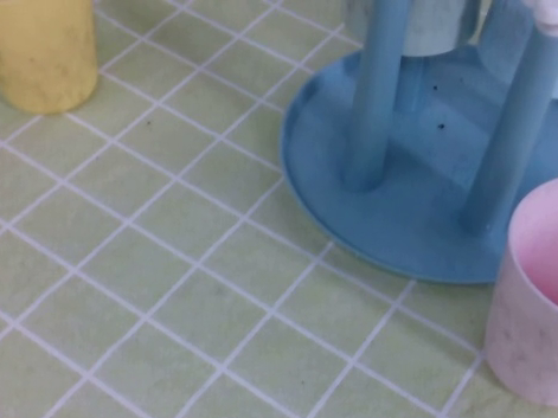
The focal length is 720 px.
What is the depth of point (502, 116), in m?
0.329
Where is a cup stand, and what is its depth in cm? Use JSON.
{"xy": [412, 156], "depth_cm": 41.7}
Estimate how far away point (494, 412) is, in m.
0.333
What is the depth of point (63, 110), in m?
0.428
